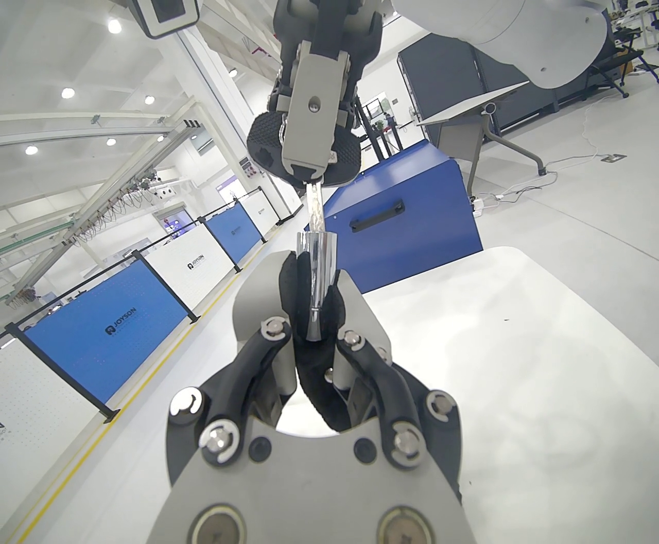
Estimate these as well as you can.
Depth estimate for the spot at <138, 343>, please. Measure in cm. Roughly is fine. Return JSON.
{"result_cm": 277}
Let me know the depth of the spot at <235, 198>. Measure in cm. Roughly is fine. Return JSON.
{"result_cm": 552}
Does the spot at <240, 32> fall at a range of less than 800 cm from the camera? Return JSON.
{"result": true}
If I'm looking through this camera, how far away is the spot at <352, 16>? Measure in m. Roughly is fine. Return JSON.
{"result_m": 0.10}
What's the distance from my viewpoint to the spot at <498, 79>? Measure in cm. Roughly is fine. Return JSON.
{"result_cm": 292}
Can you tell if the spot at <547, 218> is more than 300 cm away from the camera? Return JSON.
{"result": false}
